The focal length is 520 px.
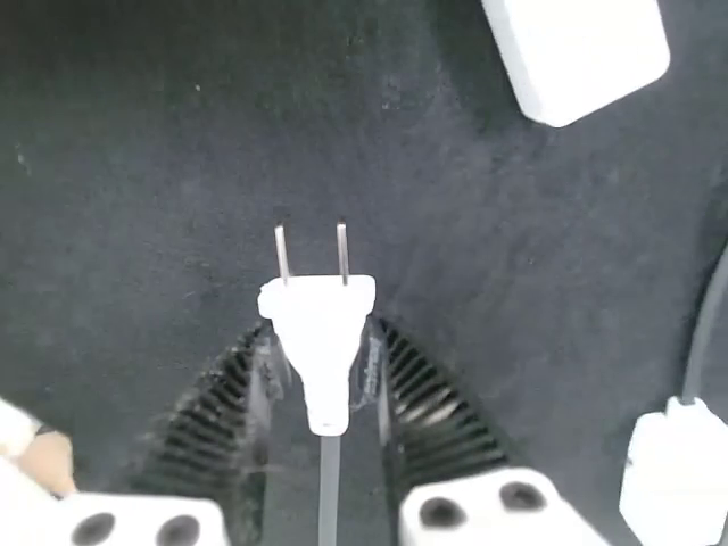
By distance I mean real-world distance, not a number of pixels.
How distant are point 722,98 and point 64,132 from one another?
179mm

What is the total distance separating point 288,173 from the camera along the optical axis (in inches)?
5.61

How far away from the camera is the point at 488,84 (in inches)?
5.44

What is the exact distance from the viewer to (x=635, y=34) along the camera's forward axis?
4.63 inches

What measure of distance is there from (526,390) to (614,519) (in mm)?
82

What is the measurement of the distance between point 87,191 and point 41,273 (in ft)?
0.095

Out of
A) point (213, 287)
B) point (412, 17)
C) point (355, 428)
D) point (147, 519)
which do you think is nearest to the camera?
point (147, 519)

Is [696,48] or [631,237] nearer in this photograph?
[696,48]

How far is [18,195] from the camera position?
138 millimetres

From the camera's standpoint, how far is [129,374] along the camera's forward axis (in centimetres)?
16.3

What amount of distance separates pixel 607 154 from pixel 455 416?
9.7 cm

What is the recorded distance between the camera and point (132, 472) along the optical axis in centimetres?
8.3

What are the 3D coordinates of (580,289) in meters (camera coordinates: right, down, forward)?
(0.072, 0.008, 0.167)

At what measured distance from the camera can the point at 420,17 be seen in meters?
0.130

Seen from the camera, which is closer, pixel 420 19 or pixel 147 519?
pixel 147 519

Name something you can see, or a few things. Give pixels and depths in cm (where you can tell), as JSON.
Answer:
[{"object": "white two-prong plug", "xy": [316, 305]}, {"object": "white socket", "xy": [575, 51], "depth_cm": 11.9}, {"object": "black table", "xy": [138, 171], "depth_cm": 13.8}]

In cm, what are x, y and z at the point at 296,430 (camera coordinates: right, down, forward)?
(-2.1, 5.7, 17.9)

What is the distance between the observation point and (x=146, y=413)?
17.0 centimetres
